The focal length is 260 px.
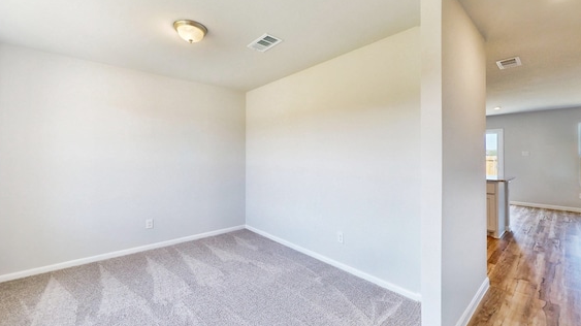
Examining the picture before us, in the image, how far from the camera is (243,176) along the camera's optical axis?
4.47 meters

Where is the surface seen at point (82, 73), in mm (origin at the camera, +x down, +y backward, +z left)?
(-1049, -2972, 2445)

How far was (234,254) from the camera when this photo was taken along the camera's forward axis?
332 centimetres

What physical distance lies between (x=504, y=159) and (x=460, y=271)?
21.8 feet

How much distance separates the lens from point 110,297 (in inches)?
91.9

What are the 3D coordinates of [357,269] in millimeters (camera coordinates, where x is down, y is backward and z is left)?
(1136, -2777, -715)

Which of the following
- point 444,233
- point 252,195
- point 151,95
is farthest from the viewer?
point 252,195

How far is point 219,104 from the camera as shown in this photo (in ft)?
13.6

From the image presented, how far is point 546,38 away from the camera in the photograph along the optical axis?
242cm

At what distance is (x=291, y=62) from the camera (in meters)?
3.08

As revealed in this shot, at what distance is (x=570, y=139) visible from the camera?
230 inches

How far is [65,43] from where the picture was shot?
2570mm

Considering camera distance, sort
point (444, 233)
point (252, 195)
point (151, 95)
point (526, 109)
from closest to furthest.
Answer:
1. point (444, 233)
2. point (151, 95)
3. point (252, 195)
4. point (526, 109)

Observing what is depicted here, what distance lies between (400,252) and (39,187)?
380 cm

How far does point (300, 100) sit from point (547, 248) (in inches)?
157

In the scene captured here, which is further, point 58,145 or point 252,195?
point 252,195

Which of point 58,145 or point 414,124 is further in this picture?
point 58,145

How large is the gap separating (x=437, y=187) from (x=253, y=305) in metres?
1.73

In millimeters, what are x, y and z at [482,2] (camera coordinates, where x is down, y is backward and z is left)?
(-1183, -1854, -1413)

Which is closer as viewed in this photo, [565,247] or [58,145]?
[58,145]

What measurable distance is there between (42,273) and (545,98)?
8.17 m

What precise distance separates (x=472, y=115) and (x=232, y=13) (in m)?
2.12

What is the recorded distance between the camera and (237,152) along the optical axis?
14.5 ft
